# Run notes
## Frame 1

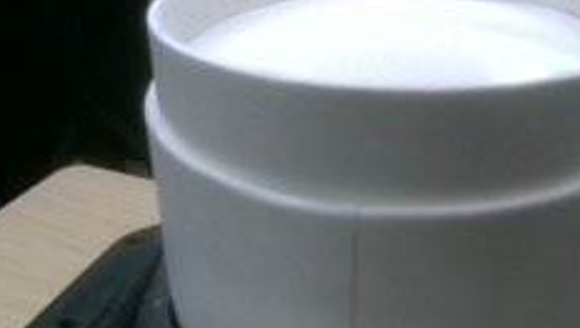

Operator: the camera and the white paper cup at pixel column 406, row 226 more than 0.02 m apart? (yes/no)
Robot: yes
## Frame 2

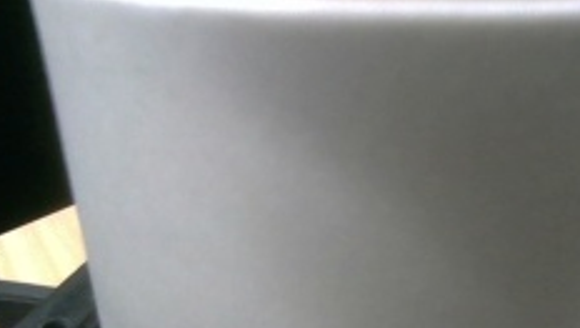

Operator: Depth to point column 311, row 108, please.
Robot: approx. 0.04 m
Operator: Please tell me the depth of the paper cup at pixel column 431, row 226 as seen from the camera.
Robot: approx. 0.04 m
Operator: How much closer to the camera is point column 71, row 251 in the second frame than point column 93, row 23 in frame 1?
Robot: 0.90 m
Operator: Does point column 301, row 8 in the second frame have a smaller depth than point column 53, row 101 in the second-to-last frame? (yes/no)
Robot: yes
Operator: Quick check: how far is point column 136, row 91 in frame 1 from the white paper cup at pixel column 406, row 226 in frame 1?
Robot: approx. 1.46 m
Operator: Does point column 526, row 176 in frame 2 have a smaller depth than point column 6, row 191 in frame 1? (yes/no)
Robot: yes
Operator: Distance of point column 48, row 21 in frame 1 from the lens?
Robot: approx. 1.33 m
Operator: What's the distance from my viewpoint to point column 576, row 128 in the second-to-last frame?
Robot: approx. 0.05 m
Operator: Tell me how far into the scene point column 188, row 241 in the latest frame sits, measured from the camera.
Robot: approx. 0.05 m
